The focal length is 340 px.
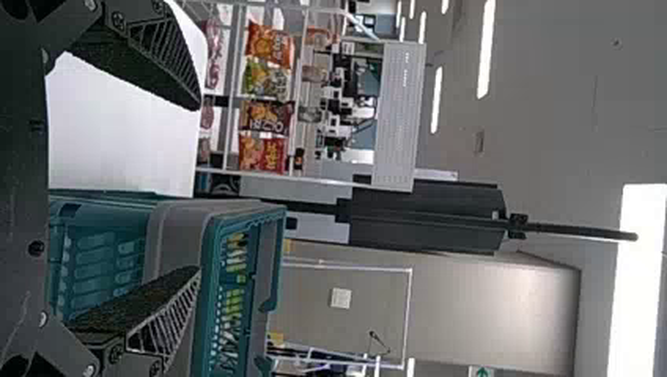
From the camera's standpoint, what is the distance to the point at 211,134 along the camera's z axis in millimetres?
1776

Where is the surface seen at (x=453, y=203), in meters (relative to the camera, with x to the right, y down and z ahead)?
(0.548, 0.074, 1.552)

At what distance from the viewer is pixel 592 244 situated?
217.4 cm

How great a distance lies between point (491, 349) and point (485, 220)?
123.1 centimetres

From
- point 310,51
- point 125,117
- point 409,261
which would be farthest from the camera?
point 409,261

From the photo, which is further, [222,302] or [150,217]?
[222,302]

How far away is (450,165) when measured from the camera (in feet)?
14.333

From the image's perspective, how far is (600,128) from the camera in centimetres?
229.4

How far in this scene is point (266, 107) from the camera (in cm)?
155.2

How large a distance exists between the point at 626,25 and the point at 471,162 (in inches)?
73.68

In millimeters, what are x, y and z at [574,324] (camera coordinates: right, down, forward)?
(1574, 898, 2199)

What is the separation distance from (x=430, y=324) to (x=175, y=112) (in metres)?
2.098

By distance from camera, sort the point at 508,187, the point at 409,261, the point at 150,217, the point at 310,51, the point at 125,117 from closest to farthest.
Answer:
the point at 150,217 < the point at 125,117 < the point at 310,51 < the point at 409,261 < the point at 508,187

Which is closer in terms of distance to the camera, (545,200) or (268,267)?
(268,267)

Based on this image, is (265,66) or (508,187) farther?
(508,187)

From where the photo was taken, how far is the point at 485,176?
11.689 feet

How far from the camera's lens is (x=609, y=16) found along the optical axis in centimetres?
248.7

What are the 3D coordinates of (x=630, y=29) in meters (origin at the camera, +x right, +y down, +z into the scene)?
(1.996, -1.068, 2.276)

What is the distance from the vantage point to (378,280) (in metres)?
2.256

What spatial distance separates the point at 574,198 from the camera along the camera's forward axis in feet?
7.768

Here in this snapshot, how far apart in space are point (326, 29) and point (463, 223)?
1010 mm

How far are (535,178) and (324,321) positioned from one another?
6.799 feet

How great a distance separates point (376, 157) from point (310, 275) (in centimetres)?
106.4
